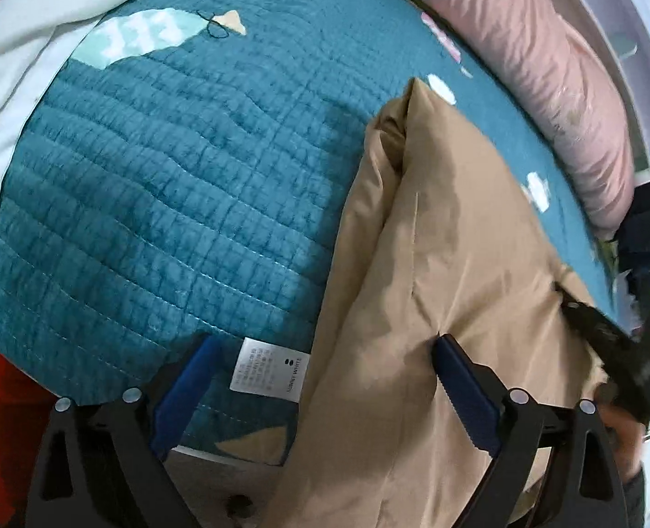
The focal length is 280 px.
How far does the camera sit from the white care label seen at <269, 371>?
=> 0.125 meters.
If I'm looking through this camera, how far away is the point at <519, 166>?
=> 0.322 meters.
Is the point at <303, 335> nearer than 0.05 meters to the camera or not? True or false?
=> False.
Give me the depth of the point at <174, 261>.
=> 0.113 meters.
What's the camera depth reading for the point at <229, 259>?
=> 0.124 meters.
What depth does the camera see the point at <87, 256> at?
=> 0.092 meters.
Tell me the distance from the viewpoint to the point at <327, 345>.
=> 0.128 meters.
